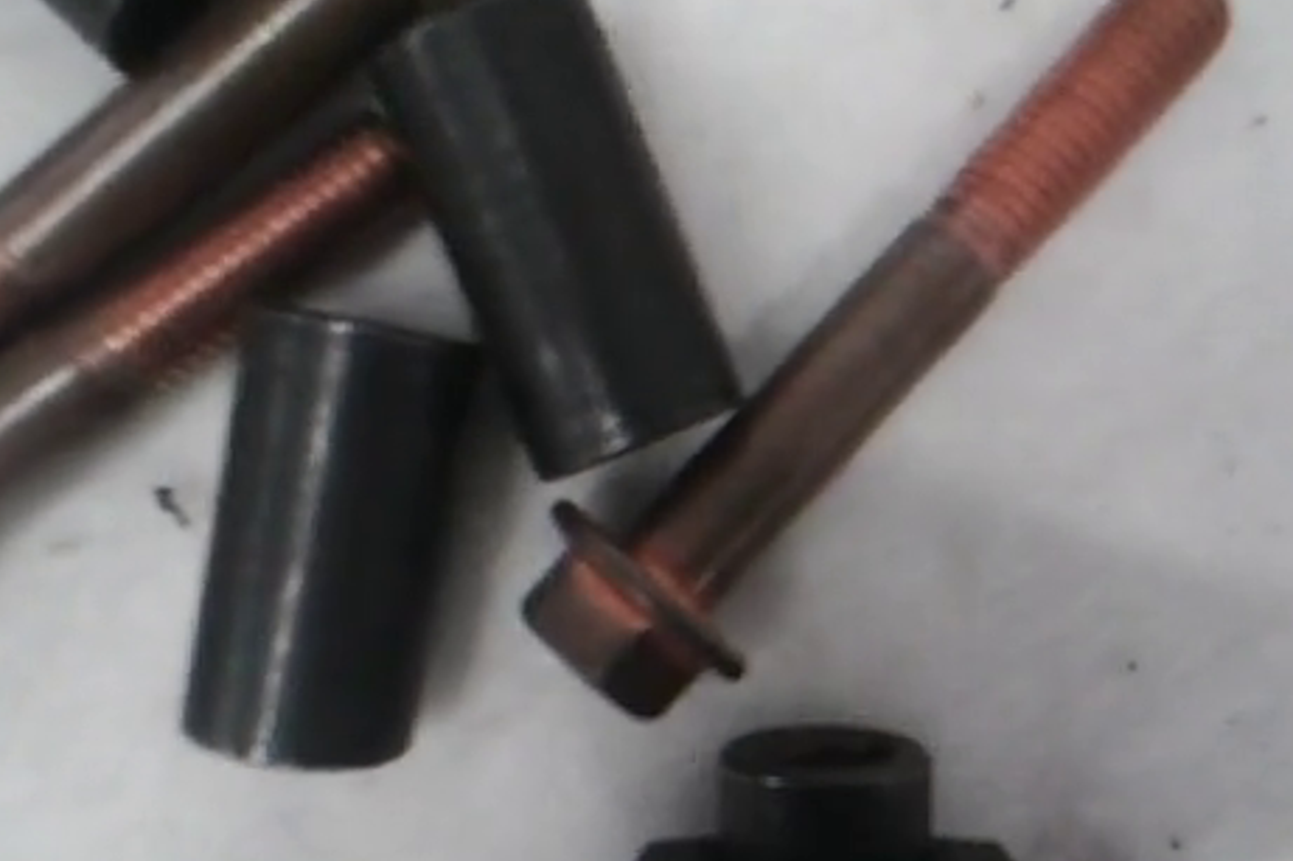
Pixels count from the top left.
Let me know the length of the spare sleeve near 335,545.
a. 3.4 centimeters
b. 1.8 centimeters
a
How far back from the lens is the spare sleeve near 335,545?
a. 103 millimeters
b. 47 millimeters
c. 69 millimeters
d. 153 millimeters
a
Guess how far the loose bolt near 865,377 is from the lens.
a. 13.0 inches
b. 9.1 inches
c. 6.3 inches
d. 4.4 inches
d
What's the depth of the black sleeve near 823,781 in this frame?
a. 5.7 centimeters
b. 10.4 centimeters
b
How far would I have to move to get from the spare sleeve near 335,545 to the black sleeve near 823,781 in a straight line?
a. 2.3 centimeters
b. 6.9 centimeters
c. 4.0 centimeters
c
